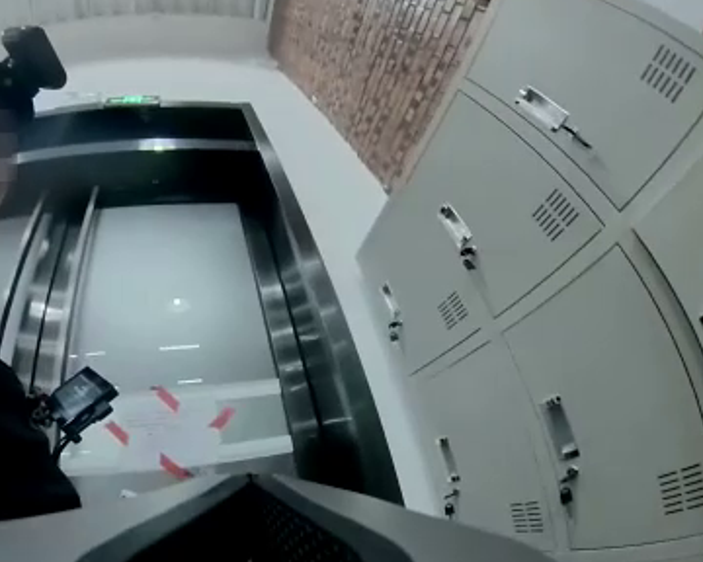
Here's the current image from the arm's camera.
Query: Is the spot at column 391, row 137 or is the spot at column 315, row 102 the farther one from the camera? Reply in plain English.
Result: It's the spot at column 315, row 102.
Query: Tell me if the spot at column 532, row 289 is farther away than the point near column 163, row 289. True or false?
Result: false
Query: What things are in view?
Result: Grey lockers with keys, a framed glass doorway, a paper with red tape, a green lit sign, a brick wall and some black devices.
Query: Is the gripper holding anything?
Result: No held object is visible at the gripper.
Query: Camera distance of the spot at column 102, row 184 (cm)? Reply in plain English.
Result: Its depth is about 106.6 cm.
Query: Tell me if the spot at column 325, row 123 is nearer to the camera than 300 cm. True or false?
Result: true
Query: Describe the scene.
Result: The tilted view shows a row of light grey metal lockers with handles, keys and vent slots on the right. On the left is a glass doorway with a dark metallic frame, a lit green sign above it and a paper held on by red tape. A strip of brick wall is visible at the top, and dark equipment shows at the left edge.
